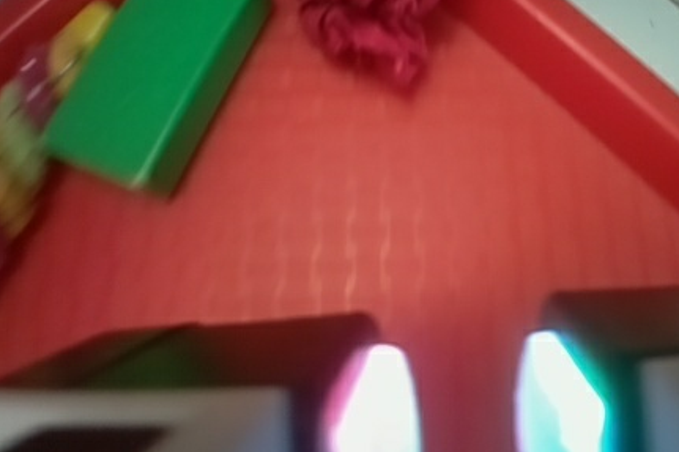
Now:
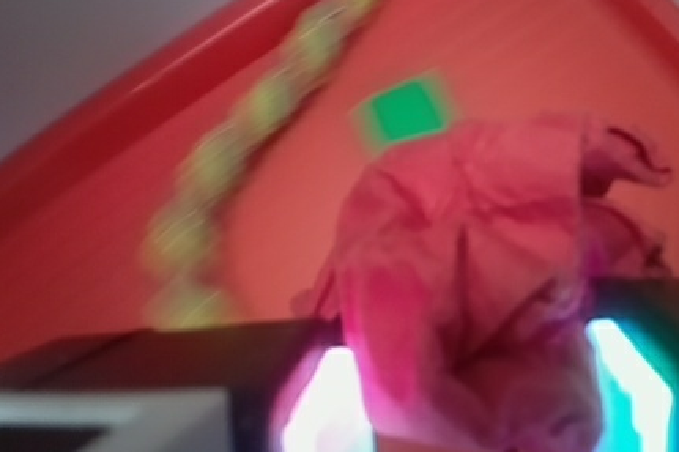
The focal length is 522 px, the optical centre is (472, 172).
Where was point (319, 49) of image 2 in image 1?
[15, 160]
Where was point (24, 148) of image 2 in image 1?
out of view
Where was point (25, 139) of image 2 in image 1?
out of view
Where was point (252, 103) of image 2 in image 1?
out of view
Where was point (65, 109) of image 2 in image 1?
out of view
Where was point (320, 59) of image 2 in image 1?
[21, 175]
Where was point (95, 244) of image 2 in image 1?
out of view
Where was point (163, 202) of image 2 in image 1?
out of view
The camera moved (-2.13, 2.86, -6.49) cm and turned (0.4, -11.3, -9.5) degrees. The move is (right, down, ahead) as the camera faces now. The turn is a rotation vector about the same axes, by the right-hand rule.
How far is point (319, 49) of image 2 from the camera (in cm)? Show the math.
In image 1: (15, 160)
Lens distortion: too large to triangulate
Depth ~ 19.3 cm
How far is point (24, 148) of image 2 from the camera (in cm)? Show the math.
In image 1: out of view, so can't triangulate
Depth ~ 19.1 cm
